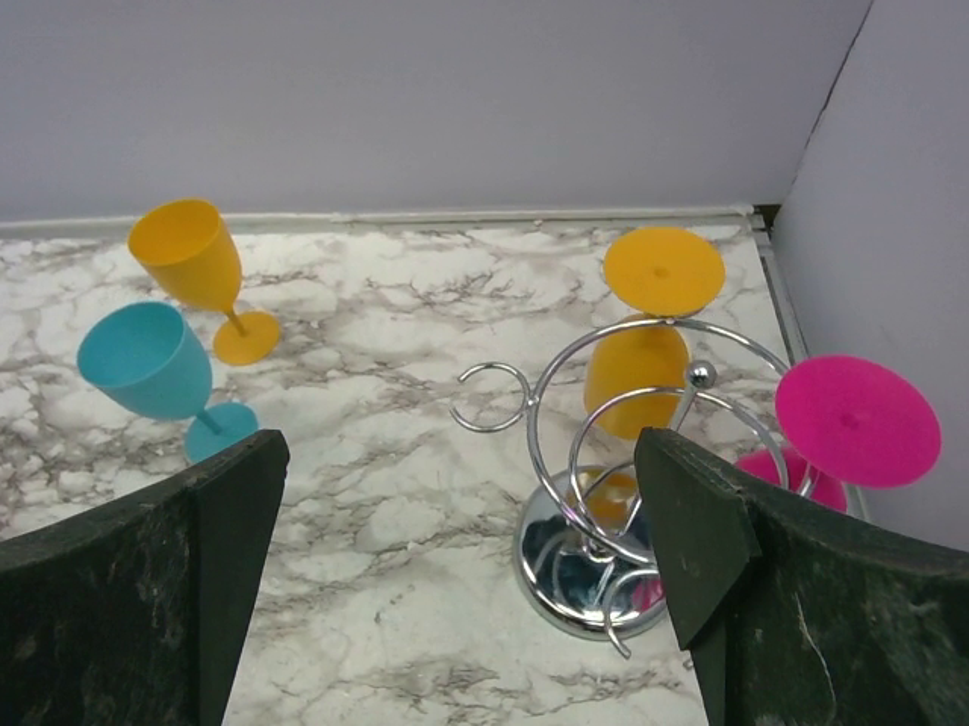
the orange disc near column 663, row 271 est. width: 3 in.
distance camera to the orange disc near column 663, row 271: 15 in.
